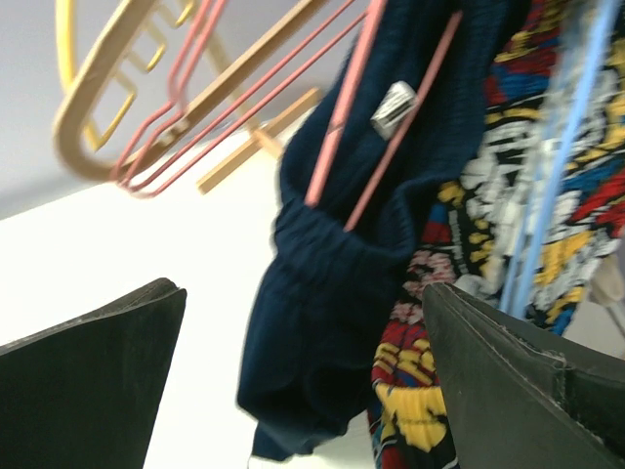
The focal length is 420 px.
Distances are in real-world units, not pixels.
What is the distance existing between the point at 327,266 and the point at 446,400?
0.298 feet

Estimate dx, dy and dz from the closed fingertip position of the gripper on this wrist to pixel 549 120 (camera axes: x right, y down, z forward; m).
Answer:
(0.131, -0.079, 0.076)

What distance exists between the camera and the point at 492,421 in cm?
9.4

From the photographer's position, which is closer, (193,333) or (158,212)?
(193,333)

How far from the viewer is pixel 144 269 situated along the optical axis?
669 mm

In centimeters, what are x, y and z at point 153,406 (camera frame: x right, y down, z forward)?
(-4.6, 5.0, 12.2)

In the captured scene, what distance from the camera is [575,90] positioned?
20.7cm

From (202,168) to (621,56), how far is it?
635mm

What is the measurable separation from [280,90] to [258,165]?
12.8 cm

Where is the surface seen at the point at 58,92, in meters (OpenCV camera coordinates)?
(-0.394, -0.220, 0.641)

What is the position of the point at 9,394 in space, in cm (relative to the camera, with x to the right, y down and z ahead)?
(-4.5, 2.4, 6.2)

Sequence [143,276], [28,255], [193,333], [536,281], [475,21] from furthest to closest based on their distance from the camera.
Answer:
[28,255]
[143,276]
[193,333]
[475,21]
[536,281]

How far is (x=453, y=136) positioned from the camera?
0.842 ft

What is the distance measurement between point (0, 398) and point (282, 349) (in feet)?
0.517

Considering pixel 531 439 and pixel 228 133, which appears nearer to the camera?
pixel 531 439

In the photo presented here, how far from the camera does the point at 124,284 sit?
0.664 metres

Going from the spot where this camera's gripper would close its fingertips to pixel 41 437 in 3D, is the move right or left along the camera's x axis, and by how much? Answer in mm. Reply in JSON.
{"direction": "left", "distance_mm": 42}

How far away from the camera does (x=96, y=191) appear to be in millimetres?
766

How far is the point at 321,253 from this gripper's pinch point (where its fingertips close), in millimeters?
53

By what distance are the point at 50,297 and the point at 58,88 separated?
33.4cm

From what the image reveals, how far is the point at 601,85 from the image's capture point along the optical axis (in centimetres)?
20.4

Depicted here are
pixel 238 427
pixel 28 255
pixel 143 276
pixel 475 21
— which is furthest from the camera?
pixel 28 255

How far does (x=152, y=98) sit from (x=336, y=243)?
0.611 m

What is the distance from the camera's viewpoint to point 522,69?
0.249 meters

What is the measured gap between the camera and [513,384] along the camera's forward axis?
84 millimetres

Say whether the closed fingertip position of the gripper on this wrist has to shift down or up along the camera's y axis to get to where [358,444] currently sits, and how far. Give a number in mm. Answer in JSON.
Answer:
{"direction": "down", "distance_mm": 229}

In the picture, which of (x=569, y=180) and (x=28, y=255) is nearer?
(x=569, y=180)
